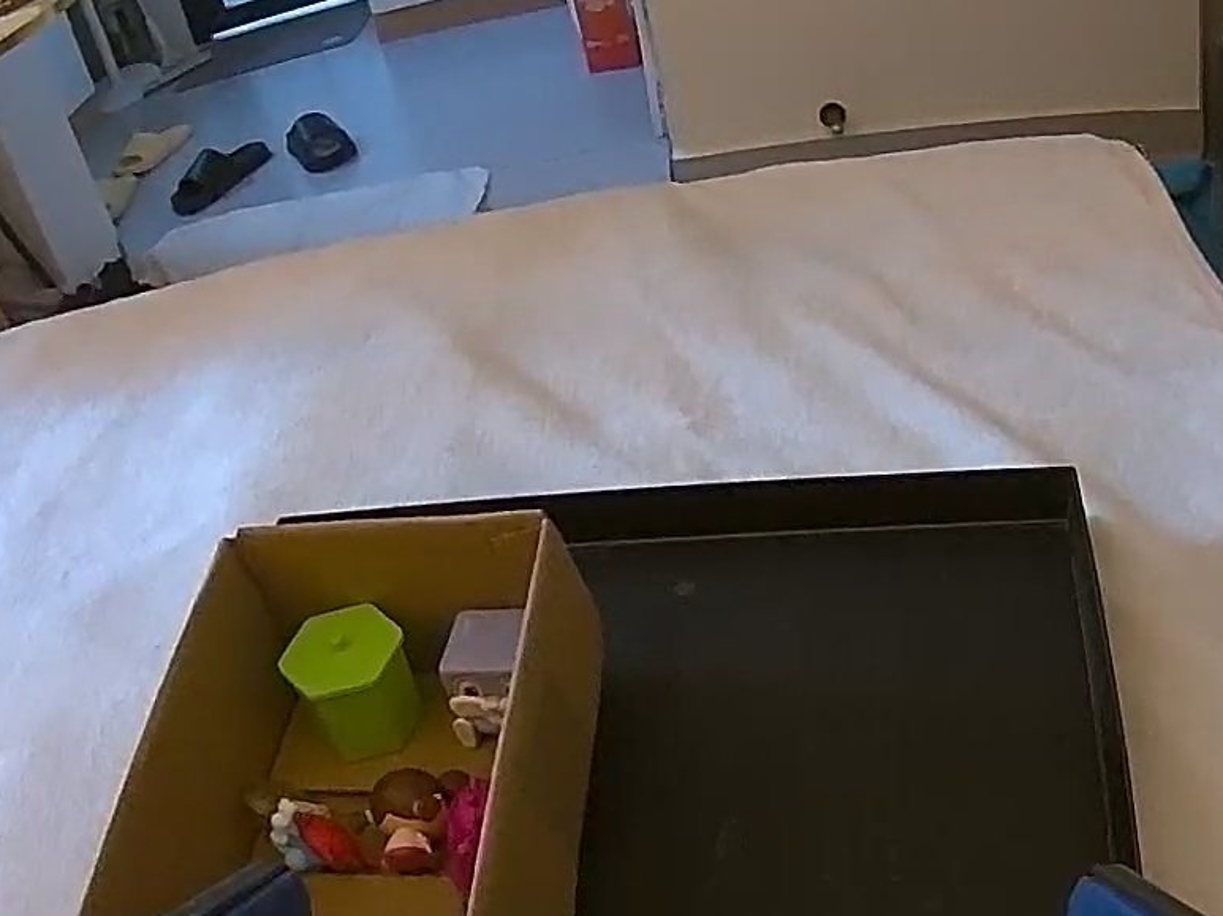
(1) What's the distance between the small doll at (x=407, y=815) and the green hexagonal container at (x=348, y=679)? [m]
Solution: approx 0.065 m
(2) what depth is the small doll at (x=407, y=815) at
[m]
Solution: Maybe 0.474 m.
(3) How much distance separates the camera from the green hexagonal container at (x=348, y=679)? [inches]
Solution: The camera is 19.3 in from the green hexagonal container at (x=348, y=679).
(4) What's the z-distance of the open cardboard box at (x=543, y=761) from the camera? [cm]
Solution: Approximately 43.5 cm.
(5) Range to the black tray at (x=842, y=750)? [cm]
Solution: Roughly 49.8 cm.
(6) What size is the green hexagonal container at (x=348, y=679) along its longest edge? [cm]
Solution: close to 7.1 cm
